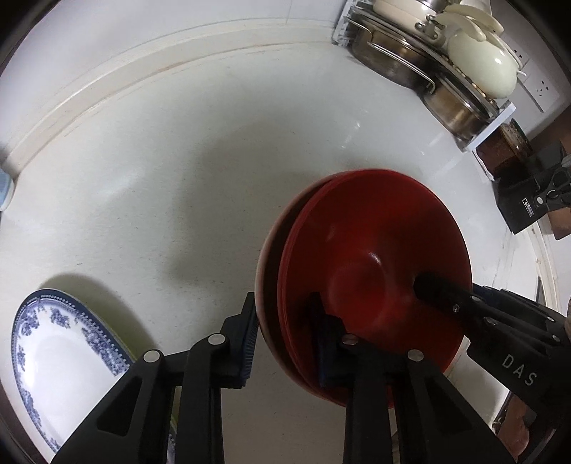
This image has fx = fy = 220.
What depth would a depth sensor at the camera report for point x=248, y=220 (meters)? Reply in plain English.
Measured from the camera, point x=248, y=220 is 0.165 m away.
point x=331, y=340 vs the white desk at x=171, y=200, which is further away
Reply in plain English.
In terms of distance to the camera, between point x=331, y=340 and the white desk at x=171, y=200 the larger belongs to the white desk at x=171, y=200.
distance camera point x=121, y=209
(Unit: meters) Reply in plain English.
The depth of point x=121, y=209 is 0.148 m.
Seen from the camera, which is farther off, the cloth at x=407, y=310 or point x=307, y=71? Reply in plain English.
I don't see the cloth anywhere in the frame.
